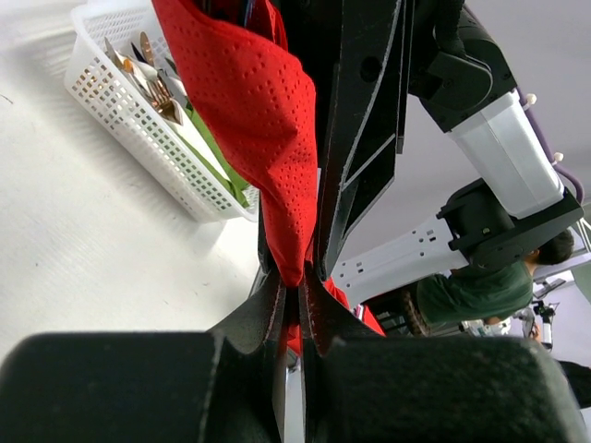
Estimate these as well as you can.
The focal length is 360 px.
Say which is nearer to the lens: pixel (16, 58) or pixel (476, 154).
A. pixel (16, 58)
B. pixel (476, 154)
B.
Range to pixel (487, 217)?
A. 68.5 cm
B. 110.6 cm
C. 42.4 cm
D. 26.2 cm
C.
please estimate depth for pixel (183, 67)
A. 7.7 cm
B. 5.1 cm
A.
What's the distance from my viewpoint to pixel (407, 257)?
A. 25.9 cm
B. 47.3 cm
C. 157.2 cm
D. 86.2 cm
B.
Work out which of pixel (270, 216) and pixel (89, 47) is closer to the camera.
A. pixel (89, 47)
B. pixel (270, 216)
B.
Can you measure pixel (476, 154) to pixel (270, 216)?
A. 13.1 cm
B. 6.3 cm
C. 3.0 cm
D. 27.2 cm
D.
